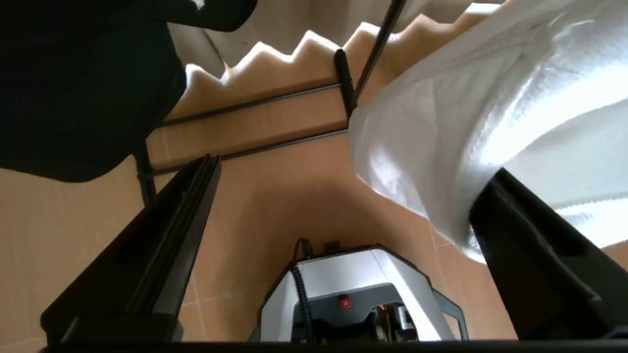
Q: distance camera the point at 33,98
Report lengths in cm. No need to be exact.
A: It's 27cm away.
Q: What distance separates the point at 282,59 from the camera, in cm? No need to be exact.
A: The depth is 114cm.
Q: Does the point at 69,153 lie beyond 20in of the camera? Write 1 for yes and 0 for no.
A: 0
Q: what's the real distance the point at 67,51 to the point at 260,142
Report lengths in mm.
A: Looks like 844mm.
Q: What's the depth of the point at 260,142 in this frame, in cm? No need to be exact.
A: That's 111cm.
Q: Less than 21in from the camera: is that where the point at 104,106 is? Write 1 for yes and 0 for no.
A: 1
